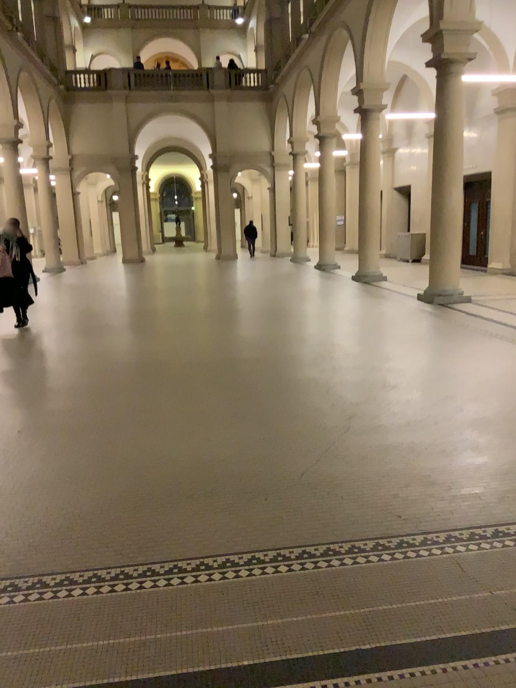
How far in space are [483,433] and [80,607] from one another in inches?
117

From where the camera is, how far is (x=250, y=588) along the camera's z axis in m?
2.49

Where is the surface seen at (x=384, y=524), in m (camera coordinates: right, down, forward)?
(0.66, 0.98, 2.97)

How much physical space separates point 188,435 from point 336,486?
1.31 meters

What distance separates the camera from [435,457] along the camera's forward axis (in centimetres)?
375

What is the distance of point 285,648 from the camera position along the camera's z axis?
214cm

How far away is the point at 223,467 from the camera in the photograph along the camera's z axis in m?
3.73

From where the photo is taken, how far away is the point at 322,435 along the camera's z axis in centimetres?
421

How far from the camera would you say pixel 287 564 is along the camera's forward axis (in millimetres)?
2660

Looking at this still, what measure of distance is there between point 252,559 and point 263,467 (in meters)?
1.03

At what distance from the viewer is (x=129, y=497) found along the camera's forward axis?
3.35 meters

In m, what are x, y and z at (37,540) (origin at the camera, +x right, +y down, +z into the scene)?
(-1.12, 1.04, 2.91)

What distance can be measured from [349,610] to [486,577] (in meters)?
0.65

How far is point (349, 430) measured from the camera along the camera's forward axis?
14.1 ft

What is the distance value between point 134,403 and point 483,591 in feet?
10.9

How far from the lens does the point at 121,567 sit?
2668 mm

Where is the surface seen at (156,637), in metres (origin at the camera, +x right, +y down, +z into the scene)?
(-0.39, 1.17, 2.22)
